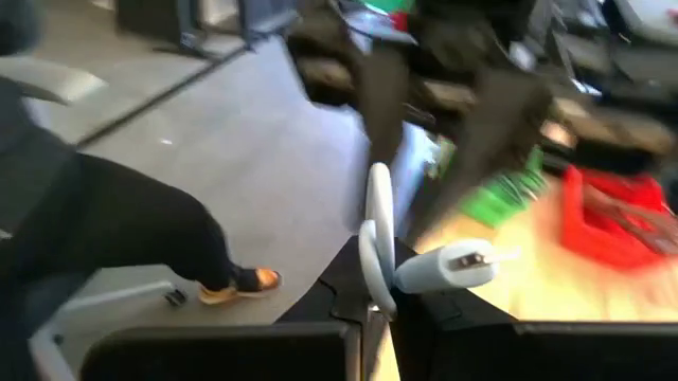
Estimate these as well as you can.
Find the depth of the bend @ (x=370, y=277). 7.7 centimeters
What distance is the spot at pixel (x=601, y=278) from the camera at? 41.8 centimeters
What's the camera depth reading for the spot at pixel (x=99, y=215)? 59.7 centimeters
what depth is the spot at pixel (x=219, y=290) at 107.7 centimeters
Let me check the distance from the bend @ (x=370, y=277) to the spot at pixel (x=325, y=230). 137.1 centimeters
The spot at pixel (x=219, y=290) is how far from the spot at pixel (x=99, y=215)? 55.3 centimeters
Distance of the spot at pixel (x=108, y=64) from the lens? 207.8 centimeters
So how far away from us is the spot at pixel (x=325, y=230) in this picture? 143.8 centimeters
